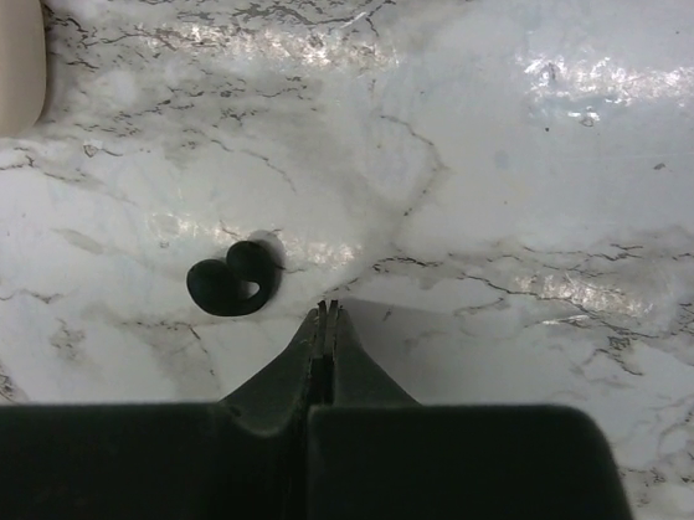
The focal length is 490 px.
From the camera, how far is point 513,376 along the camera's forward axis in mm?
146

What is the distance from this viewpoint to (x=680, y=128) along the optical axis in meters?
0.118

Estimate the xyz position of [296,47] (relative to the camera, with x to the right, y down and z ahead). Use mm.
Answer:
(-14, -58, 133)

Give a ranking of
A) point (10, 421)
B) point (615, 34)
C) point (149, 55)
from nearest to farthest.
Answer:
point (10, 421)
point (615, 34)
point (149, 55)

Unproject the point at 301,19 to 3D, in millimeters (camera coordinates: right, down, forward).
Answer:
(-12, -65, 131)

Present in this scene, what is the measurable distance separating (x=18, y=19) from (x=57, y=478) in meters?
0.147

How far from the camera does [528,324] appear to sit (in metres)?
0.141

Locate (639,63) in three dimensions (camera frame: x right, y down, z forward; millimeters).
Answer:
(71, -48, 116)

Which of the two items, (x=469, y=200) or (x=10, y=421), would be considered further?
(x=469, y=200)

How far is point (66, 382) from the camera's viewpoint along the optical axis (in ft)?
0.612

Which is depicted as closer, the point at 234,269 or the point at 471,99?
the point at 471,99

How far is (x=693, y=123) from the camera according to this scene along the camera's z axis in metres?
0.117

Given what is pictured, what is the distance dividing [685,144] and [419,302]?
0.261 ft

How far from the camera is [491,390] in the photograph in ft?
0.489

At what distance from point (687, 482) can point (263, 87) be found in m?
0.170

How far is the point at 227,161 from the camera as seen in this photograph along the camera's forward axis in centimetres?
14.7

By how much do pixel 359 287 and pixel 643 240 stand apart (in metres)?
0.079

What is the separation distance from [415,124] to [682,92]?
6.5cm

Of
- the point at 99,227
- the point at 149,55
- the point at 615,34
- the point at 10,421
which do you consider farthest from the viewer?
the point at 99,227

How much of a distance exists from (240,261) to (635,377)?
0.394 ft

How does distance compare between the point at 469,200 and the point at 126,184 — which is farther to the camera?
the point at 126,184

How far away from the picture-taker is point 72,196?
0.163m

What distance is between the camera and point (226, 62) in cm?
13.8
